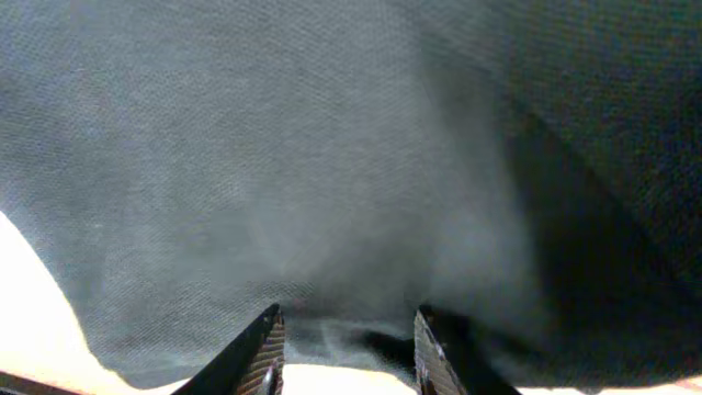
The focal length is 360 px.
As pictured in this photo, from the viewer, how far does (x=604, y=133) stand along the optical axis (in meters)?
0.063

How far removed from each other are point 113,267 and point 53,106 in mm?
51

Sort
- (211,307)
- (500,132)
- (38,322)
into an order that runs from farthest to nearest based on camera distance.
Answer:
(38,322), (211,307), (500,132)

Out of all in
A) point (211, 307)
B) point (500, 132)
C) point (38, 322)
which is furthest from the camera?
point (38, 322)

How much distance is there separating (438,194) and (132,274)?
0.310 feet

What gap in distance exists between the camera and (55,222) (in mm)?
101

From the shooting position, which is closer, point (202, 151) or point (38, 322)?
point (202, 151)

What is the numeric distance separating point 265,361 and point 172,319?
53mm

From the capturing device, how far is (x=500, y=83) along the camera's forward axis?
2.42 inches

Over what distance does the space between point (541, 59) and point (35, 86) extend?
0.101 metres

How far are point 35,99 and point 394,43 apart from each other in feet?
0.262

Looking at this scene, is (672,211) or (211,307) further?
(211,307)

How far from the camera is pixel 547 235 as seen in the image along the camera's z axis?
0.075m

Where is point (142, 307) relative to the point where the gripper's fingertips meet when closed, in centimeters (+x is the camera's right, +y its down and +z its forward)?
(-6.6, 0.1, 1.8)

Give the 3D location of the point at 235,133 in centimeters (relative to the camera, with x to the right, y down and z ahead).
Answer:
(-2.5, -1.4, 7.6)

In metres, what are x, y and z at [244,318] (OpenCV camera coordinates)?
(-0.033, 0.037, 0.109)

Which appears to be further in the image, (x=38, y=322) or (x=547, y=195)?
(x=38, y=322)

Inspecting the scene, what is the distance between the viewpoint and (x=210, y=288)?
0.105 meters

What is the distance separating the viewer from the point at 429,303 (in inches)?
3.65

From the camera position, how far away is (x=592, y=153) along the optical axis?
0.065 metres

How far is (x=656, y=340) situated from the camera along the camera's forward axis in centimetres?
8.3

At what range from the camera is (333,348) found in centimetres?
11.0

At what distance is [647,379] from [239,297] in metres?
0.110

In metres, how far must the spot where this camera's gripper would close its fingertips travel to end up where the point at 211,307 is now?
0.044

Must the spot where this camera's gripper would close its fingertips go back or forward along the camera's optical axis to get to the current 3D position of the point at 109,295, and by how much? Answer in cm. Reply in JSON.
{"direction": "forward", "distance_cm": 1.9}

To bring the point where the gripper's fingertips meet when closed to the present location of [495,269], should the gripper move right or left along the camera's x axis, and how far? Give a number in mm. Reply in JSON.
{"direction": "right", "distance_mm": 34}

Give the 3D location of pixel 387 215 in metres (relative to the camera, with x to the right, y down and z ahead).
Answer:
(0.008, 0.004, 0.080)
